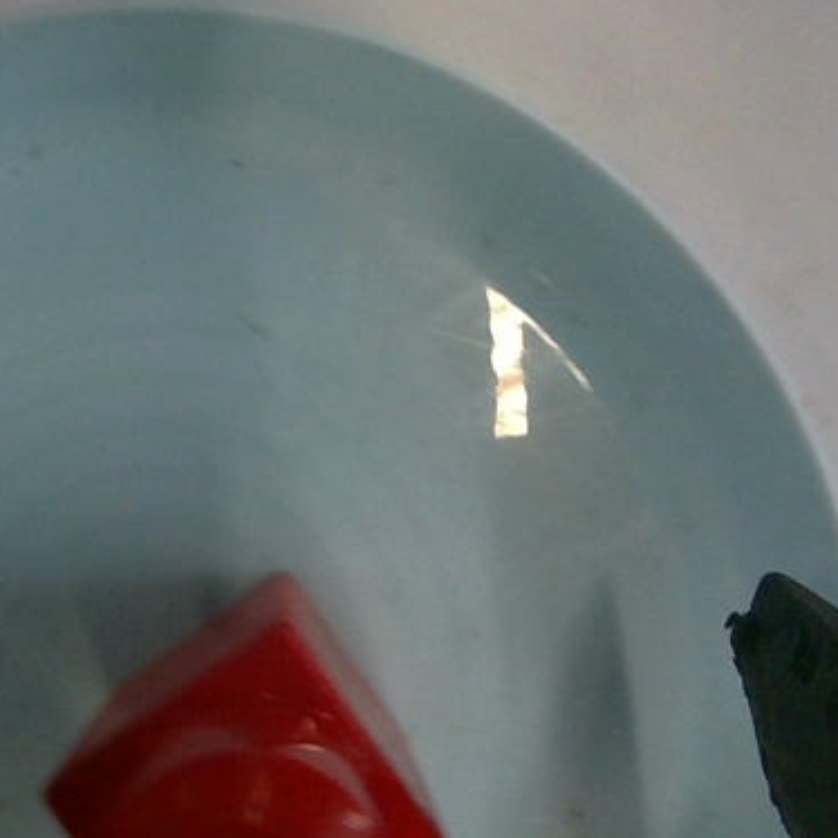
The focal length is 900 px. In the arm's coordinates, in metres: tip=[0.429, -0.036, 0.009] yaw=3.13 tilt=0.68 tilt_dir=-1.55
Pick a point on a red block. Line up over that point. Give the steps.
Red block: at (243, 776)
Where the gripper would land: (355, 577)
Error right in the image ≈ -0.013 m
Error up in the image ≈ -0.017 m
Image right, in the arm's axes = (cos(yaw), sin(yaw)) = (cos(3.13), sin(3.13)) = (-1.000, 0.012)
Image up, in the arm's axes = (-sin(yaw), cos(yaw)) = (-0.012, -1.000)
Move = error right × image right + error up × image up = -0.013 × (-1.000, 0.012) + (-0.017) × (-0.012, -1.000) = (0.013, 0.017) m
New position = tip + move = (0.429, -0.036) + (0.013, 0.017) = (0.442, -0.019) m
Length of the move = √(0.013² + 0.017²) = 0.021 m
Lined up already (within 0.02 m)? 0.021 ≥ 0.02, so no
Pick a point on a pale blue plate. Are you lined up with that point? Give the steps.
Pale blue plate: at (104, 301)
Where the gripper would land: (355, 577)
Error right in the image ≈ -0.037 m
Error up in the image ≈ 0.040 m
Image right, in the arm's axes = (cos(yaw), sin(yaw)) = (cos(3.13), sin(3.13)) = (-1.000, 0.012)
Image up, in the arm's axes = (-sin(yaw), cos(yaw)) = (-0.012, -1.000)
Move = error right × image right + error up × image up = -0.037 × (-1.000, 0.012) + 0.040 × (-0.012, -1.000) = (0.037, -0.040) m
New position = tip + move = (0.429, -0.036) + (0.037, -0.040) = (0.466, -0.076) m
Length of the move = √(0.037² + (-0.040)²) = 0.054 m
Lined up (within 0.02 m)? 0.054 ≥ 0.02, so no
